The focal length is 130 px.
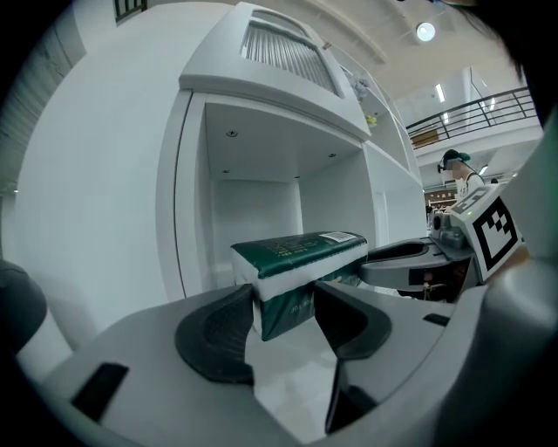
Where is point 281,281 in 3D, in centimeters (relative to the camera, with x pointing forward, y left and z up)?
(8.3, -0.1, -4.0)

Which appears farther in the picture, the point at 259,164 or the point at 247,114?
the point at 259,164

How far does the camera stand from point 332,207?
11.37 inches

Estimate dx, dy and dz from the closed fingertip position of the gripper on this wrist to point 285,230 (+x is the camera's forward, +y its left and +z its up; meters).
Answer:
(0.290, -0.010, 0.028)

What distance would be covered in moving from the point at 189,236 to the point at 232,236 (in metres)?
0.246

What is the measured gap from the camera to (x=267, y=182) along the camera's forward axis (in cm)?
37.8

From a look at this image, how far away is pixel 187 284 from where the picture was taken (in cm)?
9.0

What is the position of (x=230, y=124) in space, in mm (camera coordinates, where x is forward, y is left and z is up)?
(139, 62, 124)

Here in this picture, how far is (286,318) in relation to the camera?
8.9 cm

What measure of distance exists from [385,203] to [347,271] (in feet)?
2.863

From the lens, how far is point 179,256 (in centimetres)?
8.8

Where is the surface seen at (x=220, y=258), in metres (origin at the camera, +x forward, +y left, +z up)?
(0.316, 0.154, -0.096)

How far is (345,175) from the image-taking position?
24.8 cm

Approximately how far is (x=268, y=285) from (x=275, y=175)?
11.82 inches

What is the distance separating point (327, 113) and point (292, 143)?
0.071 m

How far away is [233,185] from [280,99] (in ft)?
0.822

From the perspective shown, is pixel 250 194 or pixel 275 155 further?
pixel 250 194

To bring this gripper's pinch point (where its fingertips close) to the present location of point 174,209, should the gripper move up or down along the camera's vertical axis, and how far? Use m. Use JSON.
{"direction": "up", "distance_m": 0.064}

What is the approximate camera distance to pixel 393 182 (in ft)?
1.535

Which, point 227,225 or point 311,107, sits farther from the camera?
point 227,225

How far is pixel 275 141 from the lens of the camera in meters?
0.190

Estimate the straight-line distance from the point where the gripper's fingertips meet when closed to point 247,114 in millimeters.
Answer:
187

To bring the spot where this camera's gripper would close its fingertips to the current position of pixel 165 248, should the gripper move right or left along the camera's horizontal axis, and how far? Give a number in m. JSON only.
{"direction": "left", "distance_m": 0.099}

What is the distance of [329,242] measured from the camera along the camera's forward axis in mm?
110

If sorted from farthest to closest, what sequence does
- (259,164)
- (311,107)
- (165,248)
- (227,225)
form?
(227,225) > (259,164) > (311,107) > (165,248)

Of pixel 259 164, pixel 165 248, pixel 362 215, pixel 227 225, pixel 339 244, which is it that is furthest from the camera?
pixel 227 225

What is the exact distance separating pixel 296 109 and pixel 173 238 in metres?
0.197
